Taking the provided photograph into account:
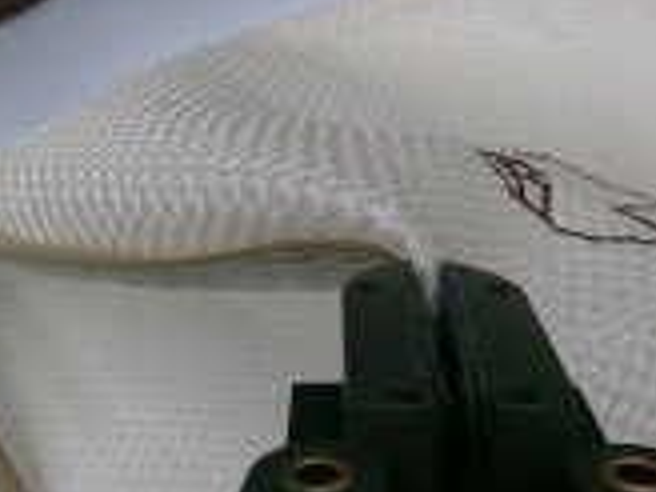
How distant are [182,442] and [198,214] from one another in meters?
0.076

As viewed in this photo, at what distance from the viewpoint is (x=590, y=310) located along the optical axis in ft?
0.638

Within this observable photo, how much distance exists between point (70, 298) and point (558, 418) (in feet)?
0.579

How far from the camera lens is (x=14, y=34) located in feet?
1.003

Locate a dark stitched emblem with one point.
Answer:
(586,198)

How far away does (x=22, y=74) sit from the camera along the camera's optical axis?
295 mm

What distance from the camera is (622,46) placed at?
0.315m

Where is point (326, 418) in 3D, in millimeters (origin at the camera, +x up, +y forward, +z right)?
(-18, 91, 0)

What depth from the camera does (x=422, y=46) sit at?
30.8cm

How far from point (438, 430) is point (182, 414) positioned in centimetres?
15.0

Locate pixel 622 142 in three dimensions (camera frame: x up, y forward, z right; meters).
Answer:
(0.034, 0.291, 0.098)

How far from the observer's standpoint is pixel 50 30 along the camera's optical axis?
1.009 feet

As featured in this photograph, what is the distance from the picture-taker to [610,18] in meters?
0.322

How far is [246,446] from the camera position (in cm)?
21.5
